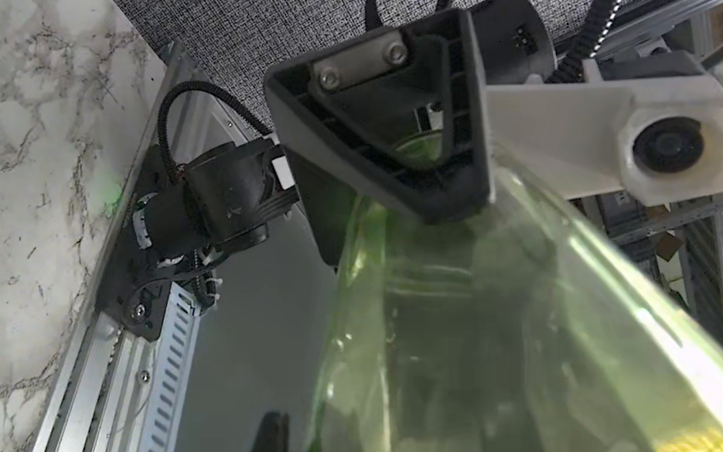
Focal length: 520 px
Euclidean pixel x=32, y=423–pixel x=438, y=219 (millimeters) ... 351
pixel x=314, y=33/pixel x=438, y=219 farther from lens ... pixel x=314, y=33
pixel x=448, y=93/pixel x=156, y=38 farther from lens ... pixel x=156, y=38
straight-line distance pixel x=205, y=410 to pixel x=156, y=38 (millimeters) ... 467
